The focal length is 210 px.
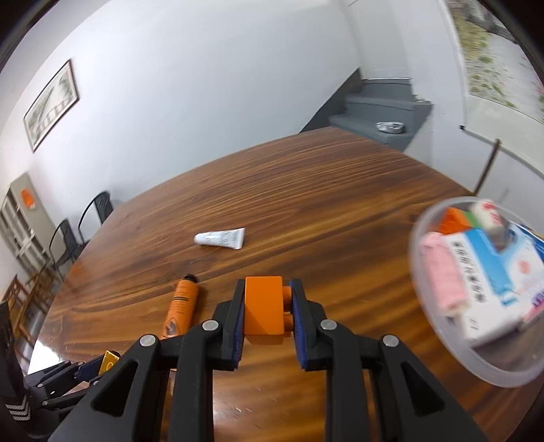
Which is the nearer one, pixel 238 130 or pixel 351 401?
pixel 351 401

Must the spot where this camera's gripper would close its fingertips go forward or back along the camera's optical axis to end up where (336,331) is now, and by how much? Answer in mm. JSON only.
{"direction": "back", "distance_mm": 59}

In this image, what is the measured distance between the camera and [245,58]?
1.299 m

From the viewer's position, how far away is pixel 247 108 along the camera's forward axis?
1.572 metres

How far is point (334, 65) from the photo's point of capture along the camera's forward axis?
4.561 ft

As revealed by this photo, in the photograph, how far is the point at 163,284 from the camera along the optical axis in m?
0.260

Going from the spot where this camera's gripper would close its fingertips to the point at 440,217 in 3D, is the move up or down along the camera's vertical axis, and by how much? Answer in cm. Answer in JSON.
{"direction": "up", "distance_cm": 5.3}

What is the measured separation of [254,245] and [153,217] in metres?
0.342

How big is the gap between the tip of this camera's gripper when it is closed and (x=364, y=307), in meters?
0.094

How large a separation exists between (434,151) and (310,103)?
1.136m

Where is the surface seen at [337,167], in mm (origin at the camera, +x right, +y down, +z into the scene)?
(140, -132, 394)

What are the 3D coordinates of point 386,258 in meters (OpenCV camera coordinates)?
(0.124, 0.028, 0.193)

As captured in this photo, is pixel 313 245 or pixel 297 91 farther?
pixel 297 91

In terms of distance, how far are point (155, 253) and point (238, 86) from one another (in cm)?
169.1

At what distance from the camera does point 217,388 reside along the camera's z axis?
0.135m

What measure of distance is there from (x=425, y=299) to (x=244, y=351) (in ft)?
0.495

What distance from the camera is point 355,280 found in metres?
0.186

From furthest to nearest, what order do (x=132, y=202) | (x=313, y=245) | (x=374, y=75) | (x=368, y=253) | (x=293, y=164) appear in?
(x=374, y=75)
(x=132, y=202)
(x=293, y=164)
(x=313, y=245)
(x=368, y=253)

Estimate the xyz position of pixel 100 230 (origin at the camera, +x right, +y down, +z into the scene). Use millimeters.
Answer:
(-601, -7, 575)

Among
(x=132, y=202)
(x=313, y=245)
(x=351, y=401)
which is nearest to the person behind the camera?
(x=351, y=401)

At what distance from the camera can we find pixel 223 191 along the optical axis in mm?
449

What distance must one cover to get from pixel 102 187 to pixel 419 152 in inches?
111.95

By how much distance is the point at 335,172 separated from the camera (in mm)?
377

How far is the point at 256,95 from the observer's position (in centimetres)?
151.4

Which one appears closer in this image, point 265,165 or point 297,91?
point 265,165

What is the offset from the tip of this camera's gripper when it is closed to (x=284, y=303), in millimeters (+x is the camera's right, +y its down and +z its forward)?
(7, 0, -27)

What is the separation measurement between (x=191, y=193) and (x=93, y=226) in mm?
2315
